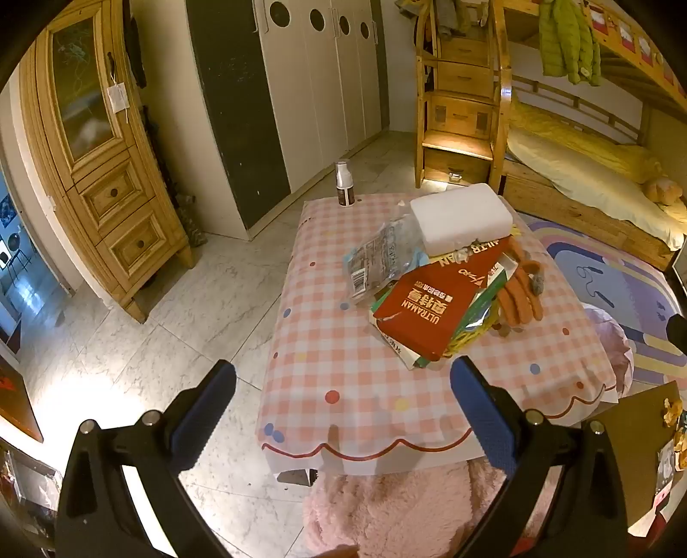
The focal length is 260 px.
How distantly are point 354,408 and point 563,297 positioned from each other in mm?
349

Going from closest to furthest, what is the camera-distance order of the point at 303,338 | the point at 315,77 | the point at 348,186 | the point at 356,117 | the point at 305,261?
1. the point at 303,338
2. the point at 305,261
3. the point at 348,186
4. the point at 315,77
5. the point at 356,117

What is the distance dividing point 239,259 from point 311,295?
912 millimetres

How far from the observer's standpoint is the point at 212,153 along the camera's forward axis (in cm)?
90.0

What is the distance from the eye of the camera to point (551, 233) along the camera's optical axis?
3.488ft

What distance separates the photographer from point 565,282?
32.5cm

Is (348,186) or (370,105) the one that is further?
(370,105)

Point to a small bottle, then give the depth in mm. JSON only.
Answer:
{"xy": [344, 184], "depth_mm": 486}

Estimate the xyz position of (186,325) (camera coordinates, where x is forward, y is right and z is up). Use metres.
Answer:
(0.907, -0.614, -0.138)

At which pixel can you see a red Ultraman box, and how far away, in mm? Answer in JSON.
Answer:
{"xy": [429, 309], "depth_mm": 246}

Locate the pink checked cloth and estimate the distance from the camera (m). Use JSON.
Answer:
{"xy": [335, 356], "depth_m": 0.293}

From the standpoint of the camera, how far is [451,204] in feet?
0.85

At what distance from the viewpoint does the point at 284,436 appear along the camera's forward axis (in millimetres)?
237

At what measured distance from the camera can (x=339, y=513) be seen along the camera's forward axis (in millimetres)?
178

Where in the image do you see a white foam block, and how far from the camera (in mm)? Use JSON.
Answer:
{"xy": [461, 217], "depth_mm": 248}

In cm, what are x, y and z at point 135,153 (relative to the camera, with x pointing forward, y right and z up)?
(66.7, -78.7, 51.8)

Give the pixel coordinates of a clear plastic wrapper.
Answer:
(382,256)

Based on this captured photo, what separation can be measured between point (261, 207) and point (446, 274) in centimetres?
116.2

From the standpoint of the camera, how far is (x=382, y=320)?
26.7 cm

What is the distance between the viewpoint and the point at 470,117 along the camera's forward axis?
1257 mm

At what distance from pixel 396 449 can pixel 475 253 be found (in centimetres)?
21.3

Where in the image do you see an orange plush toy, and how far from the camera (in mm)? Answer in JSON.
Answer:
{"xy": [519, 291], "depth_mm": 246}

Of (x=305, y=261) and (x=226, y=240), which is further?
(x=226, y=240)
